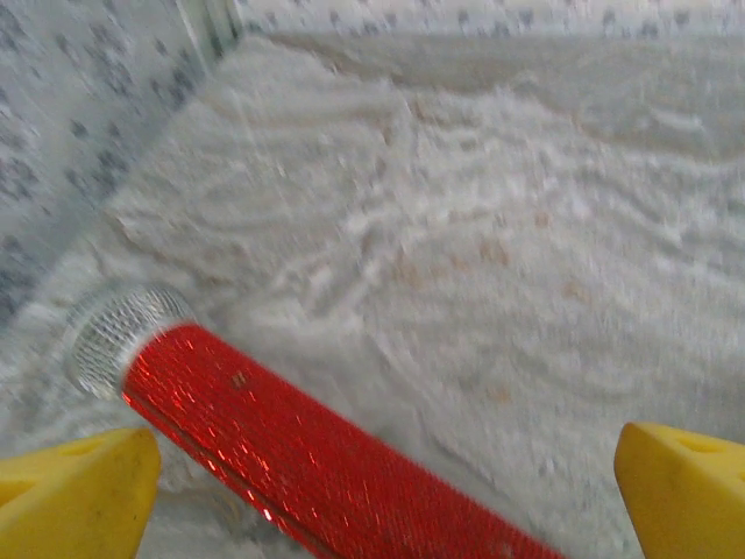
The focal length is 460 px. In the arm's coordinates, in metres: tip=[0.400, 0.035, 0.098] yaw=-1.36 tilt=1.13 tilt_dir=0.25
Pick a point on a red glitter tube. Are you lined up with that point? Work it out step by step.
Red glitter tube: at (353, 500)
Where the gripper would land if lowered vertically: (397, 507)
Gap right in the picture ≈ -0.013 m
Gap up in the picture ≈ 0.002 m
Picture right, in the arm's axes = (cos(yaw), sin(yaw)) = (cos(-1.36), sin(-1.36)) = (0.209, -0.978)
Picture up, in the arm's axes = (-sin(yaw), cos(yaw)) = (0.978, 0.209)
Move = gap right · picture right + gap up · picture up = -0.013 · (0.209, -0.978) + 0.002 · (0.978, 0.209) = (-0.001, 0.013) m
Goal = tip + move = (0.400, 0.035) + (-0.001, 0.013) = (0.399, 0.048) m
Length of the move = √((-0.001)² + 0.013²) = 0.013 m
Lined up (within 0.02 m)? 0.013 < 0.02, so yes
